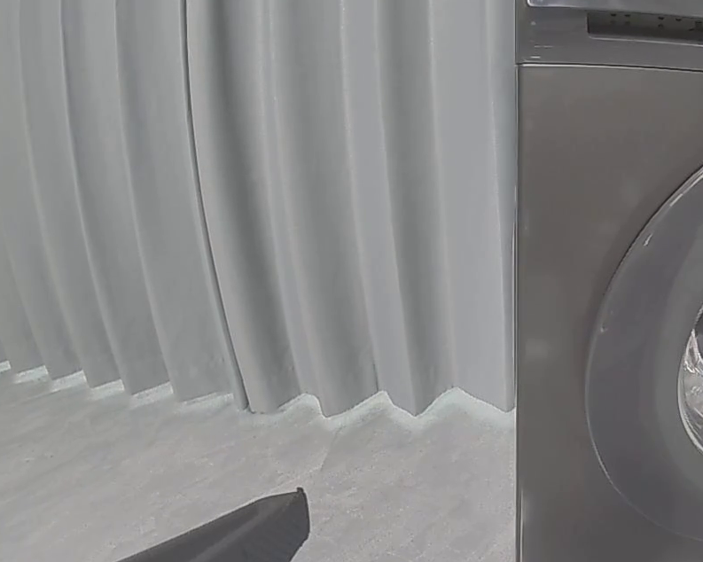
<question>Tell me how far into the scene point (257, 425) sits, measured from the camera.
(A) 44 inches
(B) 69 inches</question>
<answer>(A) 44 inches</answer>
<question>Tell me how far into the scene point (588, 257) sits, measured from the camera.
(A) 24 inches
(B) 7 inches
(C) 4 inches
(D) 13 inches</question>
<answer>(D) 13 inches</answer>
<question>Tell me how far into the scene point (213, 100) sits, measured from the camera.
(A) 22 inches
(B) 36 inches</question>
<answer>(B) 36 inches</answer>
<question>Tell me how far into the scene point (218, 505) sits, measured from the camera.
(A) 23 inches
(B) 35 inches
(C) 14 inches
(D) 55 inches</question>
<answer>(B) 35 inches</answer>
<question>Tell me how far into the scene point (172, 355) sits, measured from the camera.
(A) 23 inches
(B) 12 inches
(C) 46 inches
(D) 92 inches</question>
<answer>(C) 46 inches</answer>
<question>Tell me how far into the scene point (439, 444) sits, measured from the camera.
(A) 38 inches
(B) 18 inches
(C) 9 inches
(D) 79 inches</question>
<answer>(A) 38 inches</answer>
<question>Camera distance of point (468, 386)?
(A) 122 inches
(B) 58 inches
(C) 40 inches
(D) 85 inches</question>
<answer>(C) 40 inches</answer>
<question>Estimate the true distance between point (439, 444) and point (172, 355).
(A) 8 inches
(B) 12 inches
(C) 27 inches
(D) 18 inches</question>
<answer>(C) 27 inches</answer>
